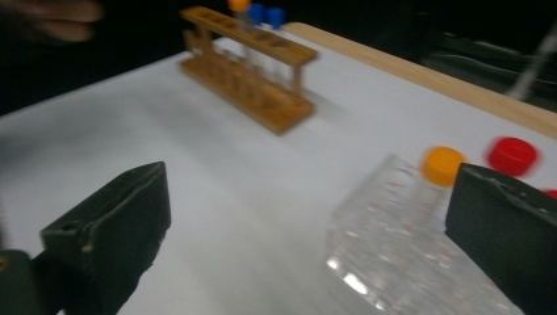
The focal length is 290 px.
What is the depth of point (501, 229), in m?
0.068
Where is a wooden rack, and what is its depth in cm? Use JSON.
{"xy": [269, 100], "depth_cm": 37.6}
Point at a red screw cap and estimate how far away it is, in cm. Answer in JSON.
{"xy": [512, 154], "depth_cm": 14.1}
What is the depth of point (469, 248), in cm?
7.8
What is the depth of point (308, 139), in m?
0.343
